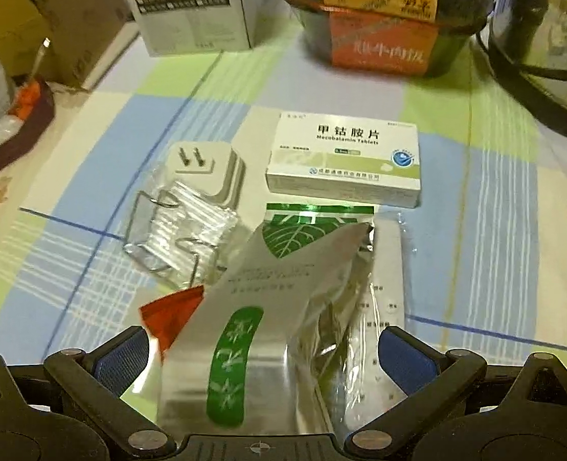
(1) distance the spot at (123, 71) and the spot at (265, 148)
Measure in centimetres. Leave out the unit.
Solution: 23.7
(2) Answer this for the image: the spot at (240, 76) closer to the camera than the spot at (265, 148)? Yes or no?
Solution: No
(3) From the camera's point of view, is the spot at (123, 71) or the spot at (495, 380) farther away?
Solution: spot at (123, 71)
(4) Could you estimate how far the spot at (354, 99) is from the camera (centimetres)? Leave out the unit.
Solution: 36.2
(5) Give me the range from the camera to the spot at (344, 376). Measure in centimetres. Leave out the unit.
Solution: 23.0
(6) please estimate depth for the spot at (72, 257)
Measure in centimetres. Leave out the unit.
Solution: 30.0
